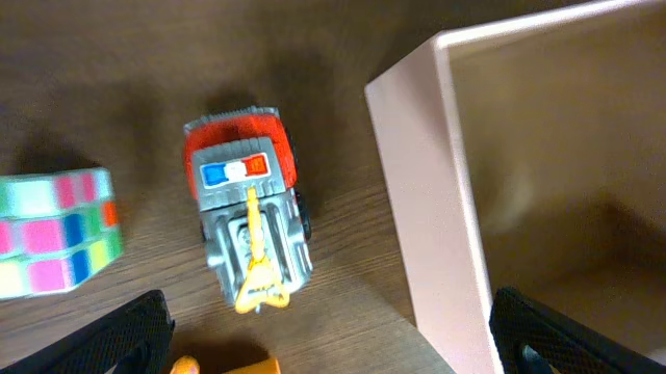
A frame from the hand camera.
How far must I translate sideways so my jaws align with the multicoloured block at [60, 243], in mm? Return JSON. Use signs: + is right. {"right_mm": -127}
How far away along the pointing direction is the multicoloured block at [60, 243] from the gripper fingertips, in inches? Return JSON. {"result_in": 2.3}
